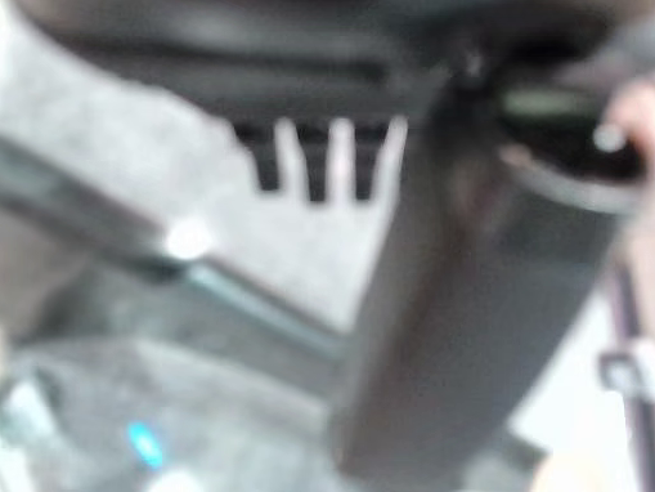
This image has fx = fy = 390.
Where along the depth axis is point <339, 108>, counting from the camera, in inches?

3.2 inches

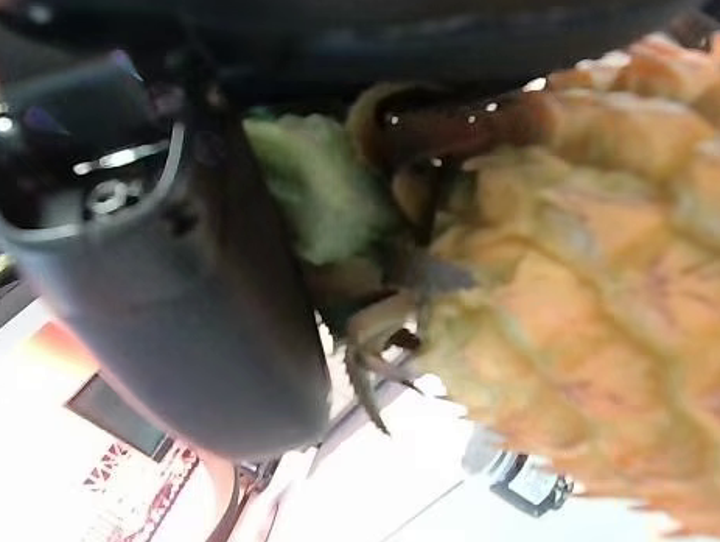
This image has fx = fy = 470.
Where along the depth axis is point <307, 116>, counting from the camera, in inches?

2.8 inches

